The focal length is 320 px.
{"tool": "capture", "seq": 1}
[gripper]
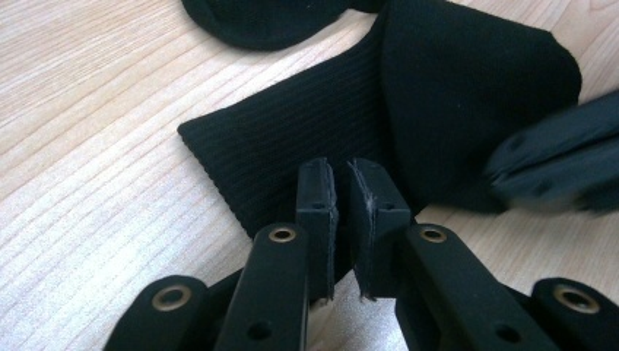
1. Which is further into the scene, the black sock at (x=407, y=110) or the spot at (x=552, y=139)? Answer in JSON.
{"value": "black sock at (x=407, y=110)"}
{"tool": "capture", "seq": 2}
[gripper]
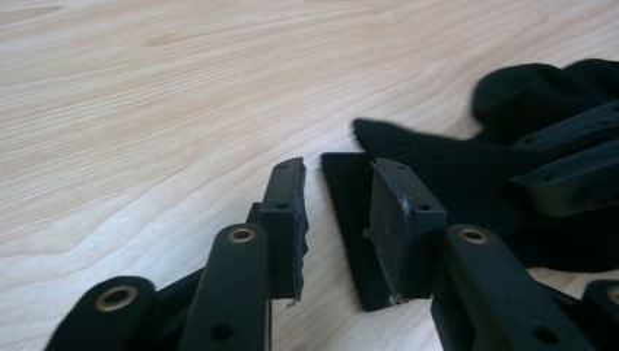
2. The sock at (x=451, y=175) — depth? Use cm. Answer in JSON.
{"value_cm": 12.2}
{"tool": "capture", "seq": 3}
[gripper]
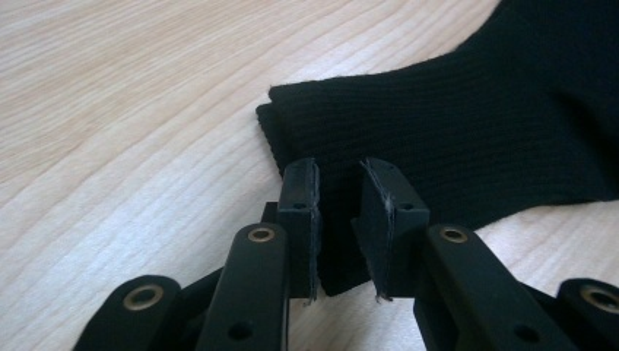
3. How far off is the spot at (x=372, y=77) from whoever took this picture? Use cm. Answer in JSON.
{"value_cm": 13.2}
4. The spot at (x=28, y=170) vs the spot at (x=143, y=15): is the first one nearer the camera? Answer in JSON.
{"value": true}
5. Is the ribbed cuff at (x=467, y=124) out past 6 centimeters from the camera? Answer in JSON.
{"value": true}
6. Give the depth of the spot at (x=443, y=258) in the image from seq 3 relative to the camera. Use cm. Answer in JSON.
{"value_cm": 6.4}
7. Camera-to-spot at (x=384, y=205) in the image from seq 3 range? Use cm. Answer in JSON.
{"value_cm": 7.6}
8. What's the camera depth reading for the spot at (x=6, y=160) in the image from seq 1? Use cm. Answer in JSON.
{"value_cm": 11.0}
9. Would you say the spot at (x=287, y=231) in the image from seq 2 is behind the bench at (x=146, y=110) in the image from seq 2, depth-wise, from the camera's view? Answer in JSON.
{"value": false}
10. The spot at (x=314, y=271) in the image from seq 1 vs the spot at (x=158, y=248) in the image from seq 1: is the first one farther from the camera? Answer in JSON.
{"value": false}
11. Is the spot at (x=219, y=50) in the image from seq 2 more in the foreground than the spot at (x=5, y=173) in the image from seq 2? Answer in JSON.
{"value": false}
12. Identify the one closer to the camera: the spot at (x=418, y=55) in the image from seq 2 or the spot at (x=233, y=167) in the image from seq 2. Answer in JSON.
{"value": "spot at (x=233, y=167) in the image from seq 2"}
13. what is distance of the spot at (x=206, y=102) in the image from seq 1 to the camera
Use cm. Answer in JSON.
{"value_cm": 12.7}
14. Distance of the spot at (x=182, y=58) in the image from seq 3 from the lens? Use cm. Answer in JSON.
{"value_cm": 14.0}
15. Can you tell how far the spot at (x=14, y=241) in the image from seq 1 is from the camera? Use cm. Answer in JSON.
{"value_cm": 10.0}
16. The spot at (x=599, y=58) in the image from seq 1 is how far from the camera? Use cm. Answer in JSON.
{"value_cm": 16.1}
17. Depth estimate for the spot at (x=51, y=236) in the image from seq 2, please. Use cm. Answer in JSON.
{"value_cm": 13.0}
